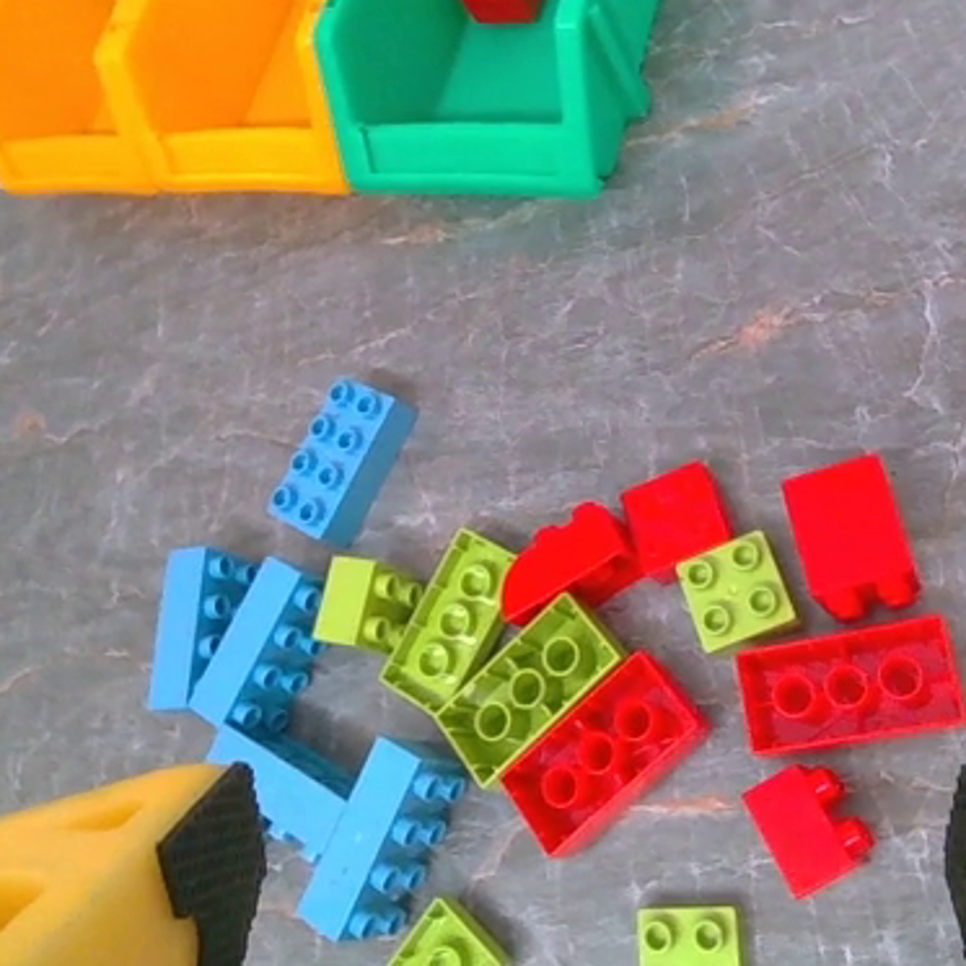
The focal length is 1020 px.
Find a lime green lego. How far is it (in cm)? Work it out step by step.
Pixel: (734, 586)
Edge pixels: (718, 547), (753, 639)
Size in pixels = √((753 - 718)² + (639 - 547)²) = 98 px
Physical size ≈ 3.2 cm
Distance from the camera = focal length × physical size / size in pixels = 1020 × 3.2 / 98 = 33.3 cm
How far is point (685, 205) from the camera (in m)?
0.411
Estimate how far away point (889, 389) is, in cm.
35.3
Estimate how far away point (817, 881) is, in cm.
27.8
